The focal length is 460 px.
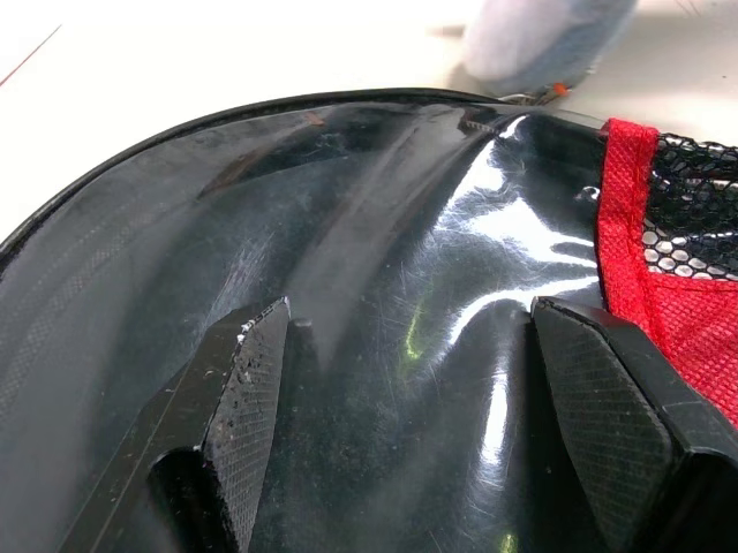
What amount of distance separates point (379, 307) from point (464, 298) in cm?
2.0

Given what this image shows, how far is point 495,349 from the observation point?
0.335 ft

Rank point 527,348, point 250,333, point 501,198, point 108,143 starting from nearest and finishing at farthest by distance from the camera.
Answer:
point 250,333 < point 527,348 < point 501,198 < point 108,143

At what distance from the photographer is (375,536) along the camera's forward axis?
8.3 centimetres

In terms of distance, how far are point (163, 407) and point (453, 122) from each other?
113mm

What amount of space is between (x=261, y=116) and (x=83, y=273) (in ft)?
0.23

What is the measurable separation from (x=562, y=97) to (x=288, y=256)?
0.11 metres

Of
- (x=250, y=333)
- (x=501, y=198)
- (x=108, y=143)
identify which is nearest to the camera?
(x=250, y=333)

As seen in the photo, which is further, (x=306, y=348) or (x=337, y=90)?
(x=337, y=90)

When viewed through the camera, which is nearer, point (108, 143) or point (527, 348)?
point (527, 348)

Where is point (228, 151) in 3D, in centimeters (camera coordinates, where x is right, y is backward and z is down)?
(-4.2, -13.6, -3.9)

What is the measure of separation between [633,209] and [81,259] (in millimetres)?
146

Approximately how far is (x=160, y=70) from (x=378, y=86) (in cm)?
8.3

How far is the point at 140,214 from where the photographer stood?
4.94 inches

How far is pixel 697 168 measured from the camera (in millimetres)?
116

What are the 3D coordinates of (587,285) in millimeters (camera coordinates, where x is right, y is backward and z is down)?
(53, -109, 1)

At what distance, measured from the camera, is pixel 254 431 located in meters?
0.08

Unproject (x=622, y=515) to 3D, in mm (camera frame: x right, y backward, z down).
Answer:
(37, -65, 34)

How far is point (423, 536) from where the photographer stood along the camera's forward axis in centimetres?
8.2

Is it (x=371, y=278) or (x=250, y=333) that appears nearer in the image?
(x=250, y=333)

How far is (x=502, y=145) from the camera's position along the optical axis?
0.424 feet

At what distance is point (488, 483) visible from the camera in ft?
0.29

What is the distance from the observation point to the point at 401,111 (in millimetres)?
143
